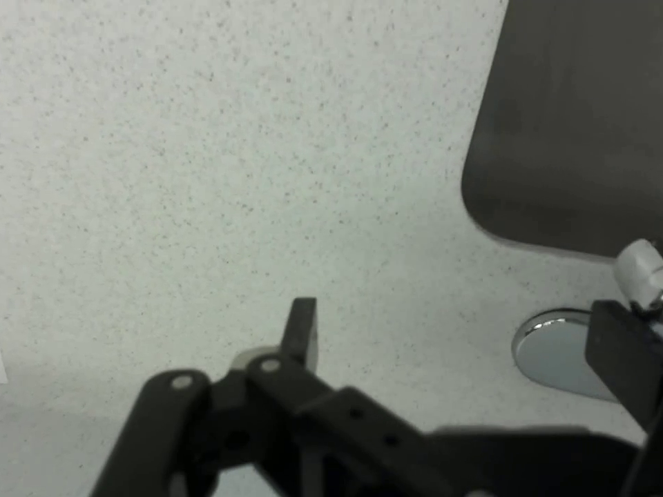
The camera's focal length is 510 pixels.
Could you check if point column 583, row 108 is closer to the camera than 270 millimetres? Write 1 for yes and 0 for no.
0
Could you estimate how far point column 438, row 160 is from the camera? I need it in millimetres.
Roughly 275 millimetres
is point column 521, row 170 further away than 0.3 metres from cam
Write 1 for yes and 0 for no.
1
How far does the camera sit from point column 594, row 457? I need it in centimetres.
Roughly 8.7 centimetres
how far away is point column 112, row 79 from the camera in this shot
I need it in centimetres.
Roughly 27.5 centimetres
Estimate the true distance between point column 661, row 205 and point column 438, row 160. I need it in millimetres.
Roughly 266 millimetres
